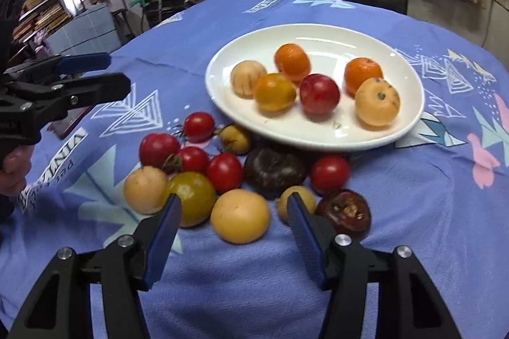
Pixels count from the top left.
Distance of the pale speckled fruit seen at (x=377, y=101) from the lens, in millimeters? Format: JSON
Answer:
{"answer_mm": 166}
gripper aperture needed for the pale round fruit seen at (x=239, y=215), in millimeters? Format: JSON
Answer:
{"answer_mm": 40}
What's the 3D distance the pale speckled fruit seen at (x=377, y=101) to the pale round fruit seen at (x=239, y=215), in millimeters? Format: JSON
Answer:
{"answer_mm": 152}
